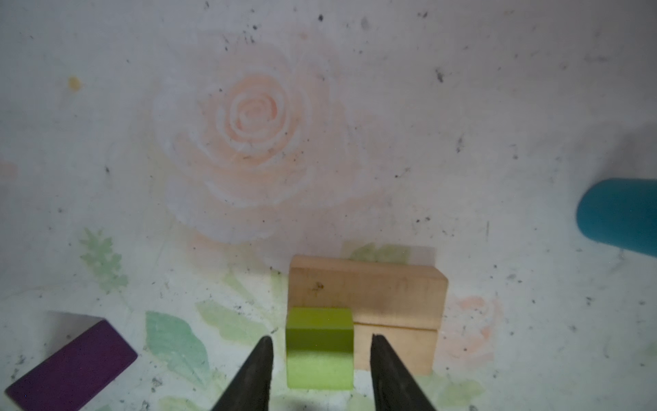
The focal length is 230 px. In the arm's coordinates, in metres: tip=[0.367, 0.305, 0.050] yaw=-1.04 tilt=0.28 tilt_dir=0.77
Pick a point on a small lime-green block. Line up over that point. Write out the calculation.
Small lime-green block: at (320, 370)
Spot straight below the gripper: (319, 344)
Error right in the image ~ 0.000 m
Error up in the image ~ -0.012 m
Image right, in the arm's axes = (cos(yaw), sin(yaw)) = (cos(-1.04), sin(-1.04)) = (0.506, -0.862)
Image up, in the arm's axes = (-sin(yaw), cos(yaw)) = (0.862, 0.506)
Move = error right * image right + error up * image up = 0.000 * (0.506, -0.862) + (-0.012) * (0.862, 0.506) = (-0.010, -0.006) m
New position = tip + move = (0.367, 0.305) + (-0.010, -0.006) = (0.357, 0.299) m
Distance to move = sqrt((-0.010)**2 + (-0.006)**2) = 0.012 m
Already lined up (within 0.02 m)? 0.012 < 0.02, so yes
